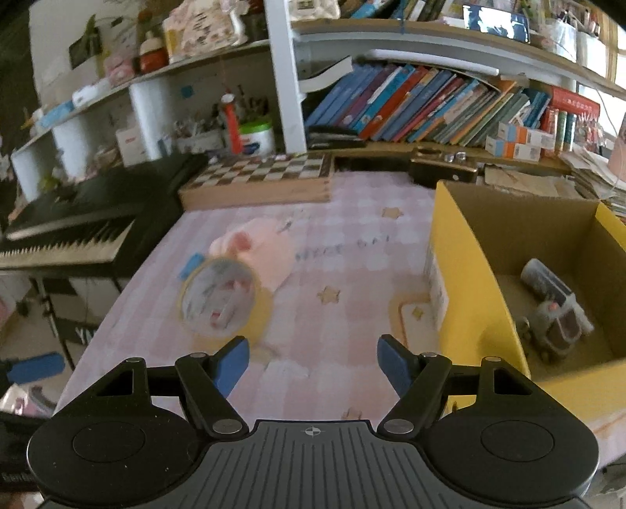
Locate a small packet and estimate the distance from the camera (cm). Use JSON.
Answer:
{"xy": [543, 278], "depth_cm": 25.9}

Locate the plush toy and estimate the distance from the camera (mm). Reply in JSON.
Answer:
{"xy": [260, 257], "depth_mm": 283}

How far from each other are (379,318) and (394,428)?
240 mm

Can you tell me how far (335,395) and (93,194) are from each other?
2.548 feet

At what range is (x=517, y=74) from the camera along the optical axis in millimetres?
506

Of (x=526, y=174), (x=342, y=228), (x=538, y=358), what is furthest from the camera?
(x=526, y=174)

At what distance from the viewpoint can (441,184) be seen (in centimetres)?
25.0

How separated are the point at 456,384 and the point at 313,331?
8.27 inches

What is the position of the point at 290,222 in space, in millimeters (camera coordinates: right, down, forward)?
(-38, -75, 449)

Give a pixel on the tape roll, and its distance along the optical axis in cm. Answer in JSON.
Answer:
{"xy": [223, 300], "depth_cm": 29.1}

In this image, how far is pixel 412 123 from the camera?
23.16 inches

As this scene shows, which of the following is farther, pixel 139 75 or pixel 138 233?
pixel 139 75

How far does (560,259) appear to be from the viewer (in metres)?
0.274

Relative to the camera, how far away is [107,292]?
1.011 m

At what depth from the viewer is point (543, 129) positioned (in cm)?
51.5

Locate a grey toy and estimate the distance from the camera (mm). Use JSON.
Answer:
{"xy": [556, 325], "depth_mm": 198}

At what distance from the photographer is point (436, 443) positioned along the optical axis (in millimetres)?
49

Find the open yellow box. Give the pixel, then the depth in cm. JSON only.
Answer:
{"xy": [489, 274], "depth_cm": 15.3}

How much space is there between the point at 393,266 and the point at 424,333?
105 millimetres

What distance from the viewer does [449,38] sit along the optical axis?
441mm

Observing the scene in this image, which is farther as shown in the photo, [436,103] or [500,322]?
[436,103]

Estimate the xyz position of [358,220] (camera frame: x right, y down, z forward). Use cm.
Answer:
(6.6, -7.6, 43.7)
